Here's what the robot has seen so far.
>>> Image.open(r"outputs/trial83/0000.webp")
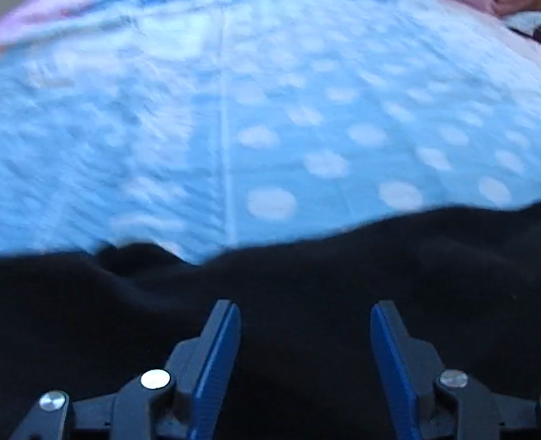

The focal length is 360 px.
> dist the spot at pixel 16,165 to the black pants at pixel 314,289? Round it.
roughly 25 cm
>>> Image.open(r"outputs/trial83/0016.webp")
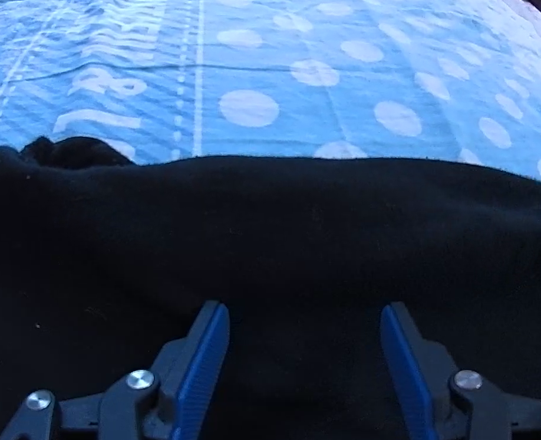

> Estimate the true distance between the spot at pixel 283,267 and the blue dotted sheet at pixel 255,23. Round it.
Close to 19 cm.
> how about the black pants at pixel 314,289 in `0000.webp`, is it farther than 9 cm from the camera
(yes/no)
yes
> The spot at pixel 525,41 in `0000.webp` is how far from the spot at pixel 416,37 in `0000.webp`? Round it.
They're about 42 cm apart.
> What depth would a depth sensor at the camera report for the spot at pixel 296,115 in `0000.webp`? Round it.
It's about 30 cm away.
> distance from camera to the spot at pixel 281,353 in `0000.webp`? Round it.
I'd estimate 14 cm.
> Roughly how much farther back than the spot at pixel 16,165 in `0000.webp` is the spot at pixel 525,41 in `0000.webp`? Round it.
The gap is 39 cm.
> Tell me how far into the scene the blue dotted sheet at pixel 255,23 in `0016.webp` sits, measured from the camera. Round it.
Close to 23 cm.
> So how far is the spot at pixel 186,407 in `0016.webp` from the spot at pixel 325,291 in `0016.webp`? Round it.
approx 6 cm
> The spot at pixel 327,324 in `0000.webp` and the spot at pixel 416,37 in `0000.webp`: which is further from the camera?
The spot at pixel 416,37 in `0000.webp`, I'd say.
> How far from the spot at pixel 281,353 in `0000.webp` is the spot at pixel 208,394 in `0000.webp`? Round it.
That's roughly 7 cm.
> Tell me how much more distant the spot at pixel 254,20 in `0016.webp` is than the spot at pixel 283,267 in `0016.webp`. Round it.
Estimated 12 cm.
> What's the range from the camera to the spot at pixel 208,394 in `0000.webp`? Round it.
About 8 cm.
